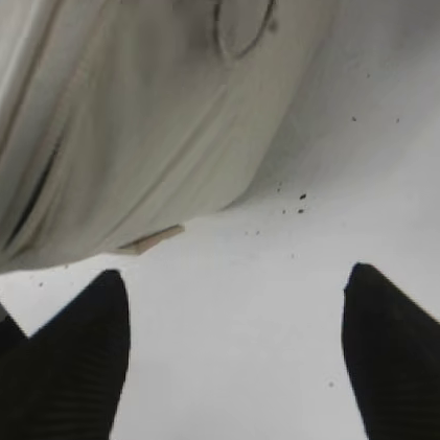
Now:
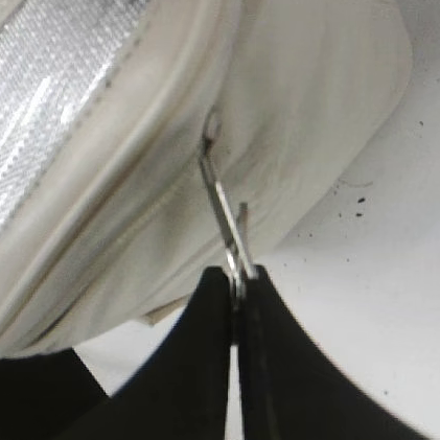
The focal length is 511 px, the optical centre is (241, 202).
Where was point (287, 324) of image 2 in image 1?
on the gripper
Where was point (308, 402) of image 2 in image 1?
on the gripper
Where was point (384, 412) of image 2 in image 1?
on the gripper
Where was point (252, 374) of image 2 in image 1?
on the gripper
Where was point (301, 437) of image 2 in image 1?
on the gripper
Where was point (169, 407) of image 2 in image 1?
on the gripper
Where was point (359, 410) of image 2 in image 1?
on the gripper
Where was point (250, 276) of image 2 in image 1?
on the gripper
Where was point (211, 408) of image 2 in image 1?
on the gripper
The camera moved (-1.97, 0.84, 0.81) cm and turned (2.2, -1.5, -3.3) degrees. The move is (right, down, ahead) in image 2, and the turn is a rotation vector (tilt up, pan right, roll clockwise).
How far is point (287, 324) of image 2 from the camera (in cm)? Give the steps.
Same point in image 1: it moves with the camera, so can't triangulate
Depth by eye ~ 9.1 cm
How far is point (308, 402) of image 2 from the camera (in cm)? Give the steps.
Same point in image 1: it moves with the camera, so can't triangulate
Depth by eye ~ 6.9 cm
